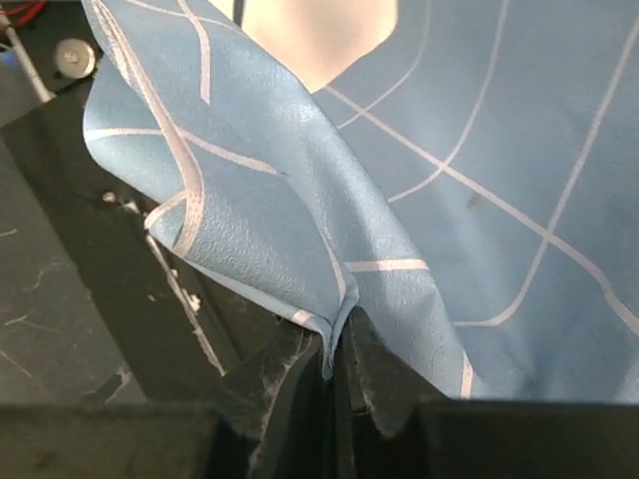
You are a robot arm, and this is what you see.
Operator: Identify whichever of the spot at pixel (184, 357) and the spot at pixel (267, 267) lies farther from the camera.
A: the spot at pixel (184, 357)
B: the spot at pixel (267, 267)
Robot: A
Operator: Identify whichever of the spot at pixel (391, 374) and the spot at pixel (19, 230) lies farther from the camera.
A: the spot at pixel (19, 230)
B: the spot at pixel (391, 374)
Robot: A
Operator: Along the viewing direction, how far away is the spot at pixel (165, 309)?
A: 28.7 cm
B: 43.6 cm
Robot: B
Operator: Estimate depth: the spot at pixel (73, 71).
A: 41.2 cm
B: 67.5 cm
C: 15.3 cm
D: 25.1 cm
Robot: A
